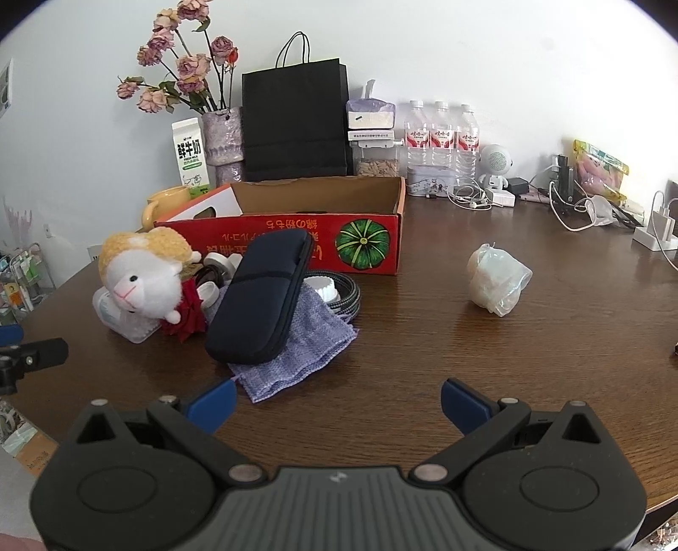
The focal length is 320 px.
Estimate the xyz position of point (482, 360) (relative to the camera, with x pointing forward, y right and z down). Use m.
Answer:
(0.229, 0.113, 0.044)

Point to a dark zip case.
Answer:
(263,297)

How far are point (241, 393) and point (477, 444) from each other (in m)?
0.185

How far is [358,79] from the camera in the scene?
0.639 metres

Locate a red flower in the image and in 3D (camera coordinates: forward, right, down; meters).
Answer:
(189, 312), at (0.260, -0.135, 0.006)

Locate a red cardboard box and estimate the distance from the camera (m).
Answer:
[326,237], 0.335 m

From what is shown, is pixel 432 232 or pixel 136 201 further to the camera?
pixel 136 201

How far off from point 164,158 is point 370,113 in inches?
27.13

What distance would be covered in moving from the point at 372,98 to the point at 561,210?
509mm

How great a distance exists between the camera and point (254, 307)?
0.767 feet

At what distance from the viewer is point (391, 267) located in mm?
343

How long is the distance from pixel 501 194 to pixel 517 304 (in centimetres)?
42.2

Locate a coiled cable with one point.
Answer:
(348, 293)

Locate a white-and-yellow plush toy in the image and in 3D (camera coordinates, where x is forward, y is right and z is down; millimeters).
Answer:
(144, 271), at (212, -152, -26)

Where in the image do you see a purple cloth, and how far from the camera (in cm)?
(301, 352), 22.5 cm

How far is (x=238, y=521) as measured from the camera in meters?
0.041

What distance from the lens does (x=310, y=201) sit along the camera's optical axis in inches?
21.40

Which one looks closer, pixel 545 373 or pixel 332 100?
pixel 545 373

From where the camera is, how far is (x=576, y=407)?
2.80 inches

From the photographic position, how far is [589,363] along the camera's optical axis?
209mm

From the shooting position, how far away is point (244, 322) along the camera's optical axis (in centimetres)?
22.8

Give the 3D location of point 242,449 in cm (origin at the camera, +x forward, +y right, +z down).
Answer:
(17.5, -6.0, 9.0)

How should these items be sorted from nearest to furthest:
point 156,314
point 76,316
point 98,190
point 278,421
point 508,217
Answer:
point 278,421
point 156,314
point 76,316
point 508,217
point 98,190
